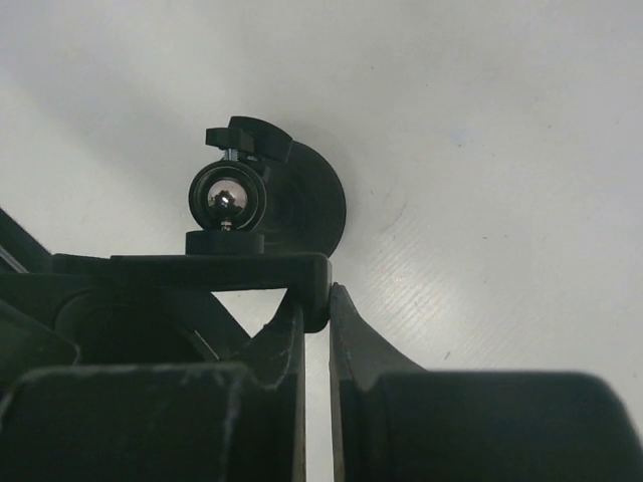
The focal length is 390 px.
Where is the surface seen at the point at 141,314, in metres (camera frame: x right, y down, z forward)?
(-0.059, 0.022, 0.127)

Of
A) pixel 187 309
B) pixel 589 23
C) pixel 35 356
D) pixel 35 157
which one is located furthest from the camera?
pixel 35 157

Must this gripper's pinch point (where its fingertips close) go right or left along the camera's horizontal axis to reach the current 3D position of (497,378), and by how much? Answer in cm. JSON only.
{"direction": "right", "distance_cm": 1.6}

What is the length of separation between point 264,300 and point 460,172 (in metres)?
0.192

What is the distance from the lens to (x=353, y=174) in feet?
1.049

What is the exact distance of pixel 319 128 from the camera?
319 mm

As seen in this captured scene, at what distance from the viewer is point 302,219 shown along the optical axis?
0.304 m

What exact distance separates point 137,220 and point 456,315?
280 millimetres

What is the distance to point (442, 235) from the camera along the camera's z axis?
0.319m

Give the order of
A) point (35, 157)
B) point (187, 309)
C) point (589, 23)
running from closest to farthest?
point (187, 309) < point (589, 23) < point (35, 157)

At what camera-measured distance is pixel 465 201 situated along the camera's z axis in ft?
1.038

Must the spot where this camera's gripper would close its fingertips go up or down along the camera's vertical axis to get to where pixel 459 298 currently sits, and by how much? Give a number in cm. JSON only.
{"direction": "down", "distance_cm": 2.5}

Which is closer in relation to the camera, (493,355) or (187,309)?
(187,309)

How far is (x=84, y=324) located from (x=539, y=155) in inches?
12.89

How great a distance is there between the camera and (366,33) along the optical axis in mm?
313

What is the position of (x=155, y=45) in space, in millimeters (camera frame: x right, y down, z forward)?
(-139, -167, 322)

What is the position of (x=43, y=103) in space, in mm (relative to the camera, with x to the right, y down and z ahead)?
(-237, -121, 330)

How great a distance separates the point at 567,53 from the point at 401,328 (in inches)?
10.06

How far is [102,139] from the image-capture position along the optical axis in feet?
1.080

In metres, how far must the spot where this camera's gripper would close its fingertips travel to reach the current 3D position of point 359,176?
0.189

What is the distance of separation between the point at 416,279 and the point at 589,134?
17.9 centimetres

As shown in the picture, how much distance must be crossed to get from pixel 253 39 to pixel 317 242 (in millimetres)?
174

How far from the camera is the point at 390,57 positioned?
12.33 inches

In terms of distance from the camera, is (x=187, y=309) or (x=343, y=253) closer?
(x=187, y=309)

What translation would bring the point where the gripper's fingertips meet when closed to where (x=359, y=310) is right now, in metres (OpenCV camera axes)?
(0.032, 0.036, 0.177)

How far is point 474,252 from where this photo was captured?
31.8 cm

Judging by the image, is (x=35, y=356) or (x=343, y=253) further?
(x=343, y=253)
